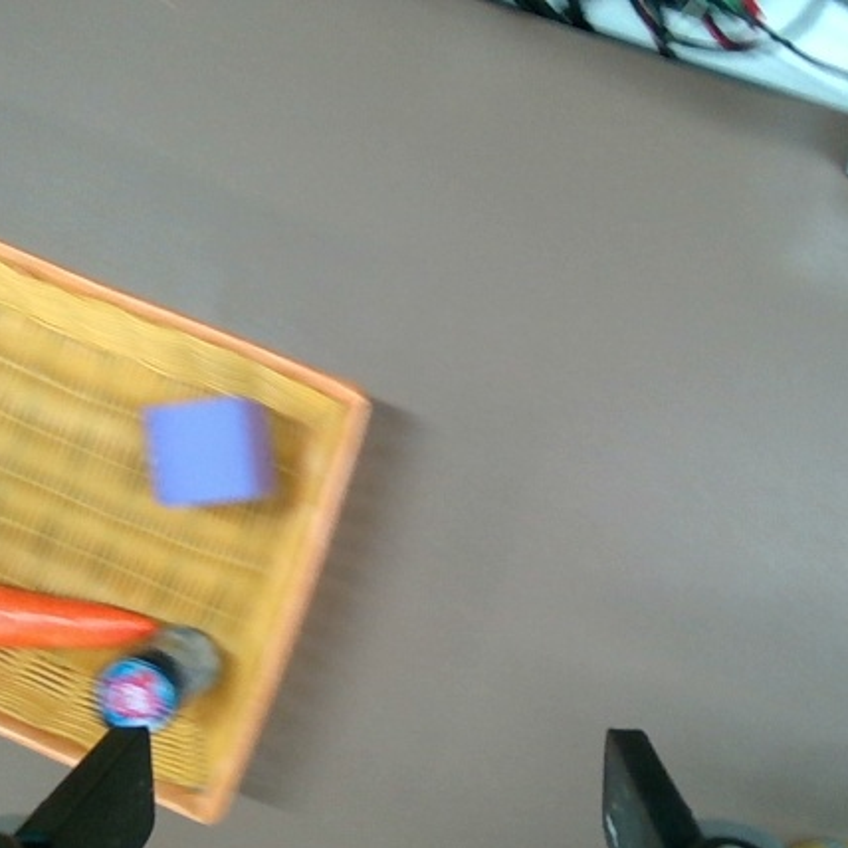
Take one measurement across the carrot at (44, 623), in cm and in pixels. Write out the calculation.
True size ≈ 3.5 cm
Edge pixels: (44, 649), (46, 595)
Size in pixels = √((46 - 44)² + (649 - 595)²) = 54 px
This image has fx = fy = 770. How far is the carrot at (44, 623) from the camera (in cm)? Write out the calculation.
Depth = focal length × true size / size in pixels = 770 × 3.5 / 54 = 49.9 cm
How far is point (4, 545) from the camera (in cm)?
53.1
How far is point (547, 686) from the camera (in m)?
0.53
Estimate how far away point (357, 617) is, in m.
0.53
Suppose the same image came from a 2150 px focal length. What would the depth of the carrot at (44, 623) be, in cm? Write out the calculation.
Depth = focal length × true size / size in pixels = 2150 × 3.5 / 54 = 139.4 cm
